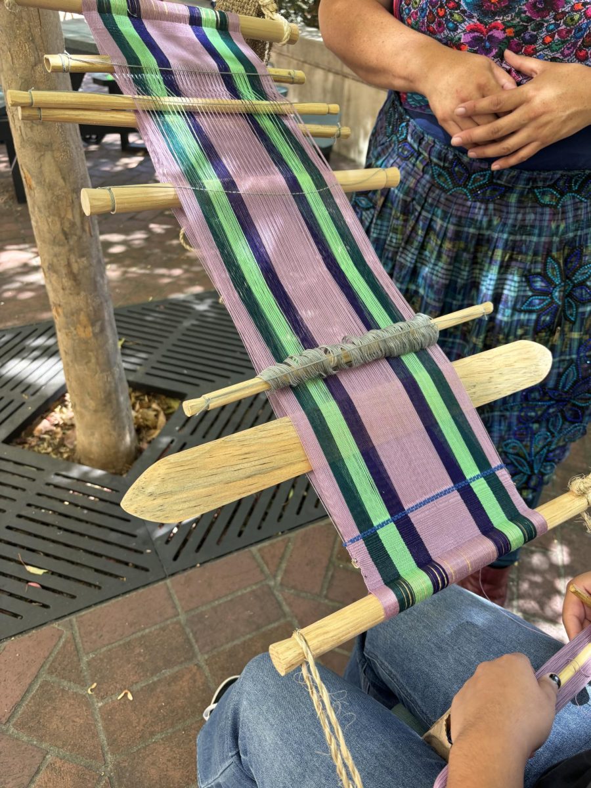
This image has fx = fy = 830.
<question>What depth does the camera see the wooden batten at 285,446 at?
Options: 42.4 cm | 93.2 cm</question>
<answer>93.2 cm</answer>
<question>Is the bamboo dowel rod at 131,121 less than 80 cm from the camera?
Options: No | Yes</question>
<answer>No</answer>
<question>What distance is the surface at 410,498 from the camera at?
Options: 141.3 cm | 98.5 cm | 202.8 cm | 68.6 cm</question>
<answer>98.5 cm</answer>
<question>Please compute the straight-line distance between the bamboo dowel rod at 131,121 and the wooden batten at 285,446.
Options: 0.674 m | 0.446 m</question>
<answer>0.446 m</answer>
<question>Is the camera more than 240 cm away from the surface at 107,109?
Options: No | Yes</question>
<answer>No</answer>
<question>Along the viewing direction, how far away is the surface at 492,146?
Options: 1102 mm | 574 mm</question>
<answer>1102 mm</answer>
